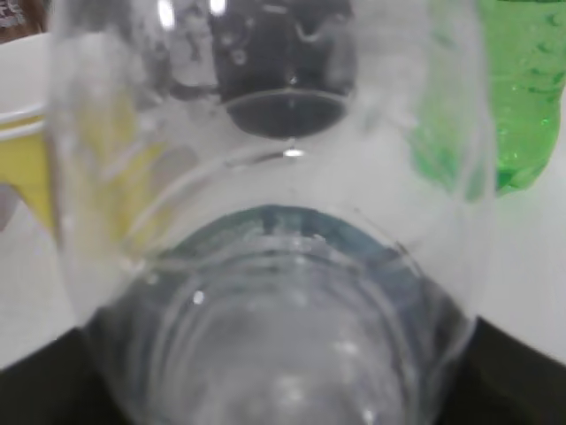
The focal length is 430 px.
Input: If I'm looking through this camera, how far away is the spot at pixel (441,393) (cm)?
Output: Its depth is about 7.7 cm.
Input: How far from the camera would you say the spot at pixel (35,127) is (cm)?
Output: Maybe 14.4 cm.
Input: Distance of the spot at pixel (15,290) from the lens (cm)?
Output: The camera is 19.1 cm from the spot at pixel (15,290).
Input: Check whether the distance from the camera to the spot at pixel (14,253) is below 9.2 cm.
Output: No.
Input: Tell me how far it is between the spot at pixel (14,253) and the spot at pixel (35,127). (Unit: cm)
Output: Straight line: 9.3 cm.
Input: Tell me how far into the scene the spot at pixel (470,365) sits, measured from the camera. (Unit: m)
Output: Around 0.069 m.
